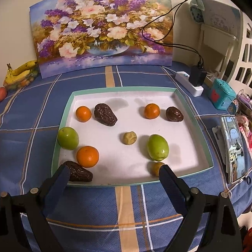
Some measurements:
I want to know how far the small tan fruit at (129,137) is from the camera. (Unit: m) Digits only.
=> 0.212
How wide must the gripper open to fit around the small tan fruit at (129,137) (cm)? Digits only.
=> 2.7
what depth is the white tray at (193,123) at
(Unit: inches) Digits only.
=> 9.0
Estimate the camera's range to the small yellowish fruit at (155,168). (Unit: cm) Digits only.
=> 18.3
